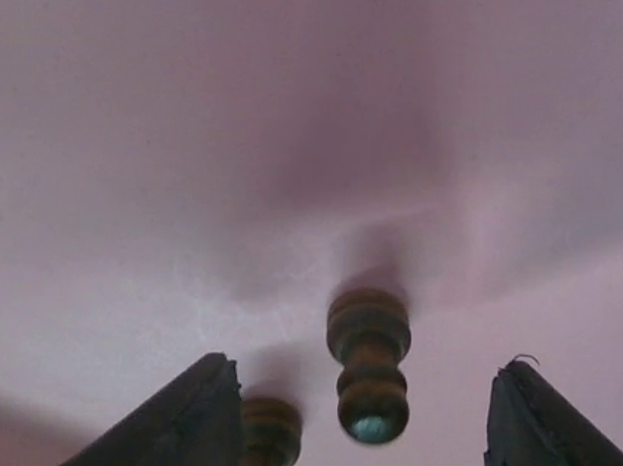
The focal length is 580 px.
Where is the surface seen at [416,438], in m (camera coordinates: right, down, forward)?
(0.023, 0.044, 0.128)

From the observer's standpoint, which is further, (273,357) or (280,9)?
(273,357)

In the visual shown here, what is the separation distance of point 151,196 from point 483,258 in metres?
0.06

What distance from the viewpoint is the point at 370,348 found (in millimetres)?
101

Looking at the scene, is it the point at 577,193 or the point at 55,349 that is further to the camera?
the point at 55,349

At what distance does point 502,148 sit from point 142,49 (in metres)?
0.06

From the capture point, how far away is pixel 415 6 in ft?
0.28

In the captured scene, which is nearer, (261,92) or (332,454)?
(261,92)

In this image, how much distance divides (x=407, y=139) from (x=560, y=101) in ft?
0.09

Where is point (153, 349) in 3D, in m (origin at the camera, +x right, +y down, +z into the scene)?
(-0.031, 0.023, 0.119)

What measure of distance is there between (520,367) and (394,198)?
3.4cm

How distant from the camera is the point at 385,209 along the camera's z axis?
10.2cm

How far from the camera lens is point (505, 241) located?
4.09 inches

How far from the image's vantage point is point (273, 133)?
97mm

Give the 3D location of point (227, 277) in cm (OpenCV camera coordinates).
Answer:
(-1.5, 0.8, 11.0)

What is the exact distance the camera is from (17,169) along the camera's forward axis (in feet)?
0.34

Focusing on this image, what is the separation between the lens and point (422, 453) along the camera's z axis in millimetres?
130

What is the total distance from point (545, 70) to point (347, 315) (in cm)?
5.5

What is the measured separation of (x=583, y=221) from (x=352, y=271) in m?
0.04

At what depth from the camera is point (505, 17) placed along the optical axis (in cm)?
8.5

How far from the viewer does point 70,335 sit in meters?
0.12
